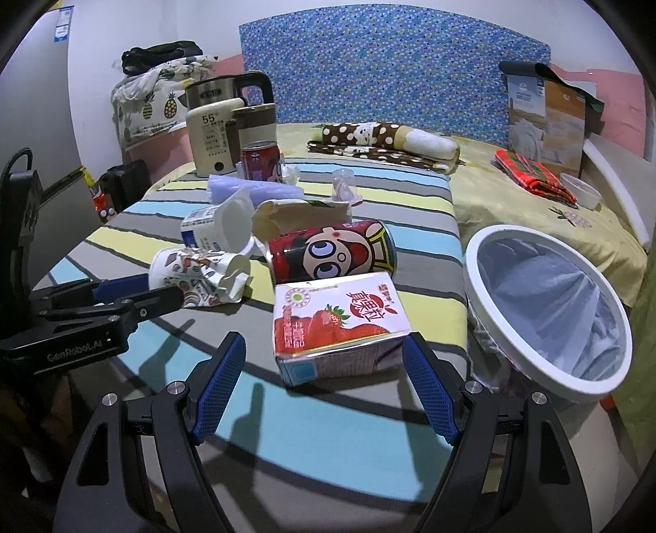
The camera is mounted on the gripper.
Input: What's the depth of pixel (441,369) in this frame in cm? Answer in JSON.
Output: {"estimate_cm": 8.3}
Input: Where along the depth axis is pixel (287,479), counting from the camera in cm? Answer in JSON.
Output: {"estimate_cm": 9.0}
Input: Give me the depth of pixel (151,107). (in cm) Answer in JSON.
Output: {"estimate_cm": 79.2}
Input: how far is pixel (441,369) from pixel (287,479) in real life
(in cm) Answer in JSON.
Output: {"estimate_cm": 8.9}
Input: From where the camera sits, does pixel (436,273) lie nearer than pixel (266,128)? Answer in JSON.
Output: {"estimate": true}
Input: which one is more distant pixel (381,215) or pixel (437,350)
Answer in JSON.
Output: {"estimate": "pixel (381,215)"}
